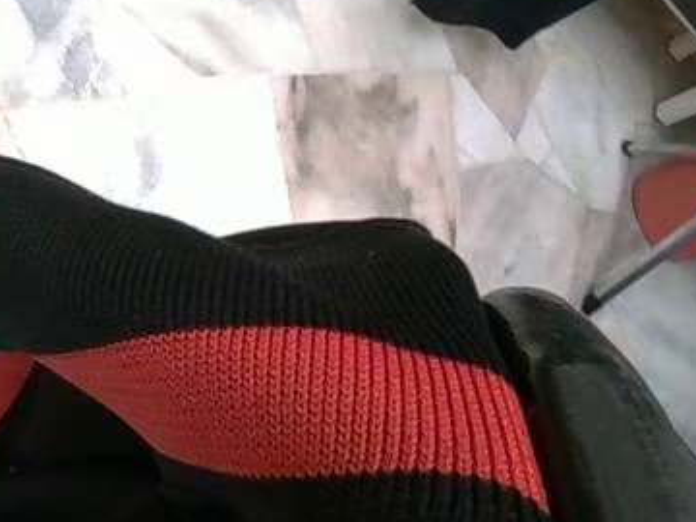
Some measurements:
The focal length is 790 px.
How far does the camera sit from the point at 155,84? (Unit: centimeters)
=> approx. 92.6 centimeters
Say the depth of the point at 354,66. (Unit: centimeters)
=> approx. 116.2 centimeters
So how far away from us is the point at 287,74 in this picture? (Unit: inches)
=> approx. 42.0 inches
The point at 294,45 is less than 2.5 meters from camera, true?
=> yes
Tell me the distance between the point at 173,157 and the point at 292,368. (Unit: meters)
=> approx. 0.902 meters
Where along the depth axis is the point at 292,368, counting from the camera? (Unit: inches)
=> approx. 2.4 inches
